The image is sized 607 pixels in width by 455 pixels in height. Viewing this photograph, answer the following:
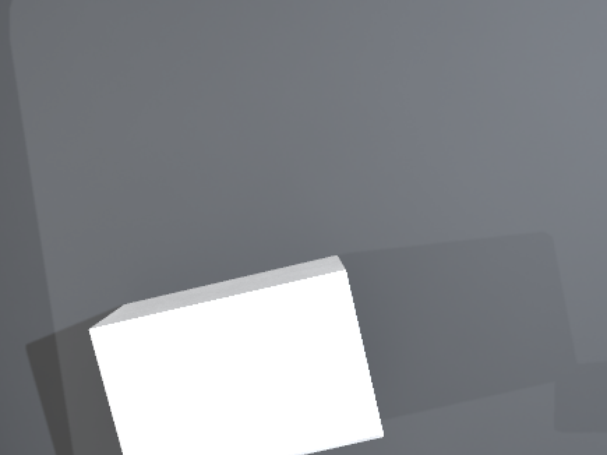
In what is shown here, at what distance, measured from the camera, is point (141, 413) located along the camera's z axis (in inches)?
3.94

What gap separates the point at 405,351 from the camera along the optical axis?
12.4cm

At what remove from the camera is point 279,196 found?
0.120 m

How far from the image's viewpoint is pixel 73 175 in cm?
11.9

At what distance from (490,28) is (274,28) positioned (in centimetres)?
5.0

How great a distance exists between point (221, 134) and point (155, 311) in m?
0.044

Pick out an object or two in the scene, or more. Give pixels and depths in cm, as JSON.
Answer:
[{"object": "tray", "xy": [310, 133], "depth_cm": 11.9}, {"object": "block", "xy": [237, 373], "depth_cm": 10.0}]

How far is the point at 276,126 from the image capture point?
0.390 ft

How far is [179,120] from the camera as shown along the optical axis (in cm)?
11.8

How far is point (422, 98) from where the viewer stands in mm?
119

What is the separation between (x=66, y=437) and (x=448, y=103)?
12.3 centimetres

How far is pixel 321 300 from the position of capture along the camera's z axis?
0.324 ft

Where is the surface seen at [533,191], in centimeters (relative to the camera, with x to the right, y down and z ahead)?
(5.4, -0.8, 12.1)

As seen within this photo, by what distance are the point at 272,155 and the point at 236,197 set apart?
0.043 feet

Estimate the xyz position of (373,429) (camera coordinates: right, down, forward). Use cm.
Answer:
(1.4, 4.0, 10.1)
